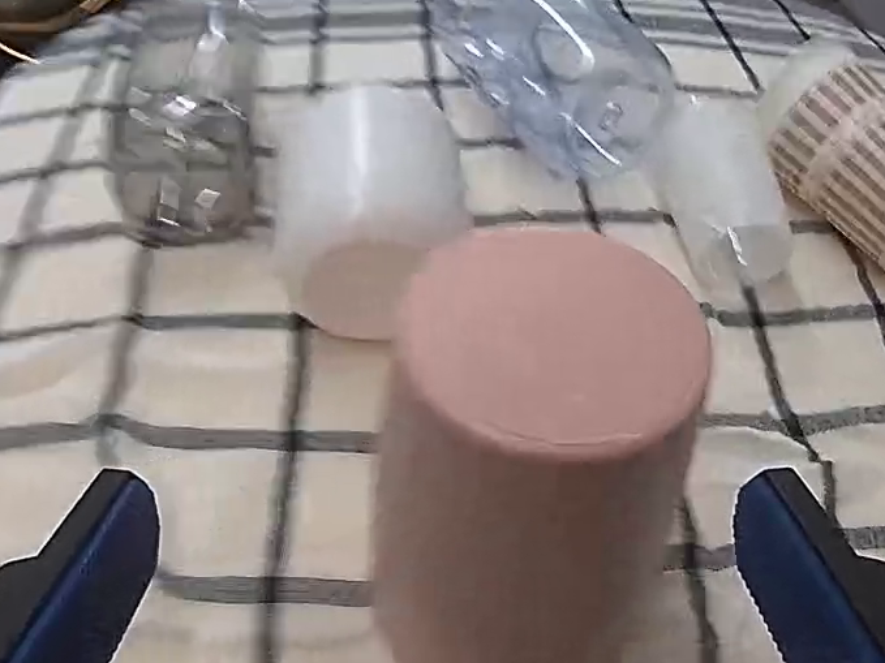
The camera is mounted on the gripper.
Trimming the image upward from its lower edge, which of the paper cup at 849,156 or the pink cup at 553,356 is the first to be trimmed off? the pink cup
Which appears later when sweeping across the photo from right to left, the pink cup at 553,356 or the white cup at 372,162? the white cup
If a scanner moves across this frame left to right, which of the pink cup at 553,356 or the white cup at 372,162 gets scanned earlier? the white cup
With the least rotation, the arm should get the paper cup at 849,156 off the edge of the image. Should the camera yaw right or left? left
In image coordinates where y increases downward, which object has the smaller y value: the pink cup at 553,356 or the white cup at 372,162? the white cup
